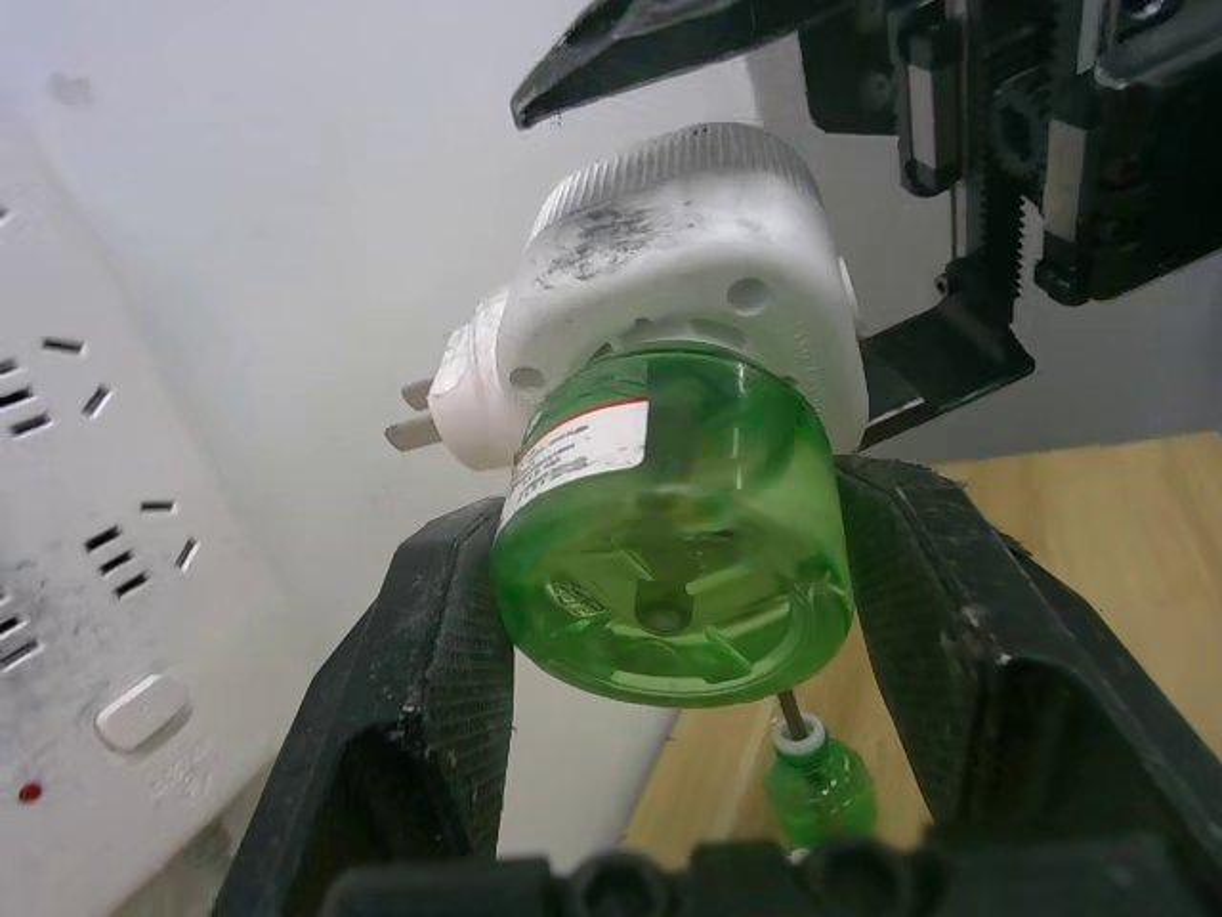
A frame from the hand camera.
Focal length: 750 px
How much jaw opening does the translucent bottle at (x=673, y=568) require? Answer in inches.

approximately 1.5 inches

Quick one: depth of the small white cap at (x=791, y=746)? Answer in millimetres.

approximately 330 millimetres

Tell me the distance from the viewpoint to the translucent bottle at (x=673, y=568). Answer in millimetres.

approximately 84 millimetres

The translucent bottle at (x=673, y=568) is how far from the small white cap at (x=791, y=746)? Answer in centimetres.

approximately 28.1 centimetres

